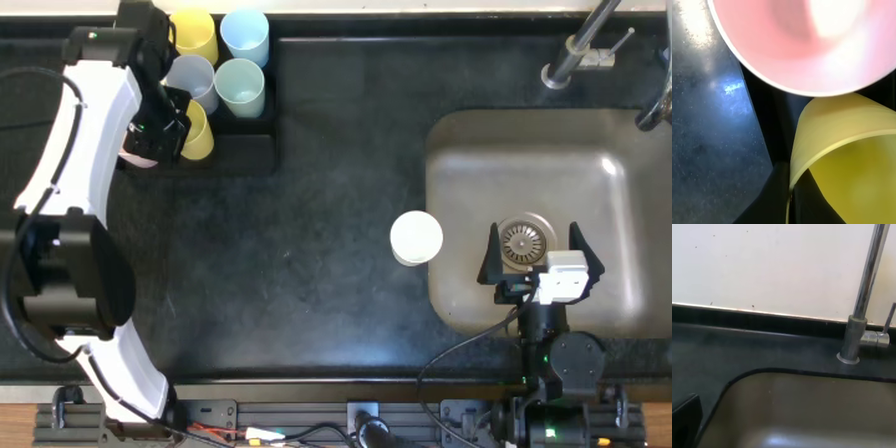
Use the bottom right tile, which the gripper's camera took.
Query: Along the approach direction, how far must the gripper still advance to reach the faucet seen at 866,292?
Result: Approximately 0.303 metres
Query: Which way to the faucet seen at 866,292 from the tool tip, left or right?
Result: Right
